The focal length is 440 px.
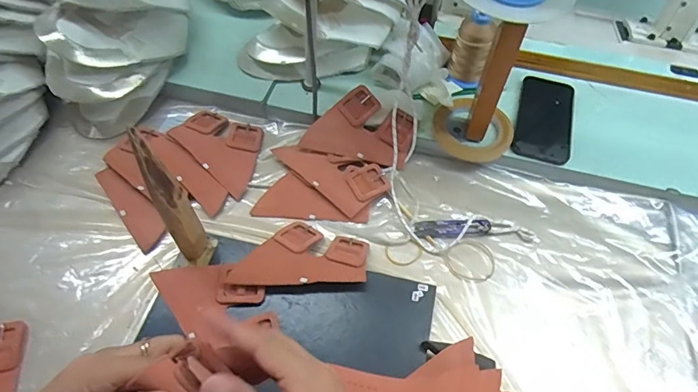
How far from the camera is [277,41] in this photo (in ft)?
2.203

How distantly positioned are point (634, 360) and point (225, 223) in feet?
1.676

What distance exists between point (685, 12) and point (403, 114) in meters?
0.506

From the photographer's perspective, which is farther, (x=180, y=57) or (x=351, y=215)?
(x=180, y=57)

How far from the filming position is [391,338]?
0.479 m

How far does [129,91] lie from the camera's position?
63.4cm

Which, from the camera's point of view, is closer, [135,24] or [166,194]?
[166,194]

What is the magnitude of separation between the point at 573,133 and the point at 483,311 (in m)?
0.304

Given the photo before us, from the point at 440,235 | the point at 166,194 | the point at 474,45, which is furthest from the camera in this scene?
the point at 474,45

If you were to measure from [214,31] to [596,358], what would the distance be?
28.04 inches

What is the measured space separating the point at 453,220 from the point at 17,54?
62.2 cm

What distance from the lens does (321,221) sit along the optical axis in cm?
57.8

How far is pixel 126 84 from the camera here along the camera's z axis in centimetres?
62.8

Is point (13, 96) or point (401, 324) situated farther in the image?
point (13, 96)

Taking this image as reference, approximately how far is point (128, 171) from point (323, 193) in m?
0.261

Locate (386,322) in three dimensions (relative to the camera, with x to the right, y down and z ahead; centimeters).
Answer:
(4.2, 14.0, 49.1)

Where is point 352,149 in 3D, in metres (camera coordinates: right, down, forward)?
(0.005, -0.067, 0.627)

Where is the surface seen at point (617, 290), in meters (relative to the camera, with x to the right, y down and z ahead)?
(0.329, 0.115, 0.533)

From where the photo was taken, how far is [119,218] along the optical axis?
0.569 meters

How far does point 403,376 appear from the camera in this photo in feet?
1.500

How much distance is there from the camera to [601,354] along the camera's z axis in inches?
19.58

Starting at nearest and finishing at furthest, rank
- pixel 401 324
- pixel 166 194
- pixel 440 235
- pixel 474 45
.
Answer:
pixel 166 194
pixel 401 324
pixel 440 235
pixel 474 45

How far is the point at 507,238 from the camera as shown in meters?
0.569
